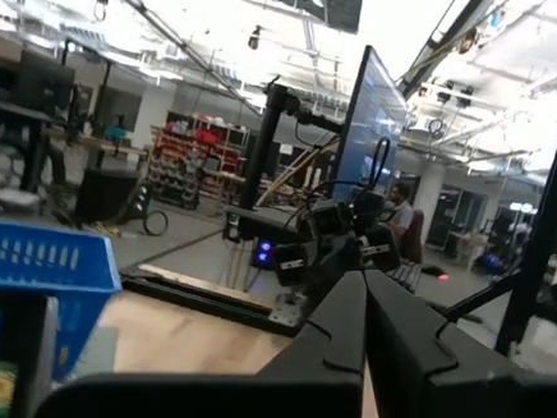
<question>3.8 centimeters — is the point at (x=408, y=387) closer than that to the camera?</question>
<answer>no</answer>
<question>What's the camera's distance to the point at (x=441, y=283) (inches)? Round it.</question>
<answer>approx. 54 inches</answer>
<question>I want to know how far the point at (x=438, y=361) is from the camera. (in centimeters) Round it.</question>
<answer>approx. 6 centimeters</answer>
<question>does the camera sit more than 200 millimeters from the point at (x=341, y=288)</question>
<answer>no</answer>
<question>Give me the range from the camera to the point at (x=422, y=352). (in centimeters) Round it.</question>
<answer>approx. 6 centimeters</answer>
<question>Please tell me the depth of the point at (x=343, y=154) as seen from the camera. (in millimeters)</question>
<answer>approx. 1108 millimeters</answer>
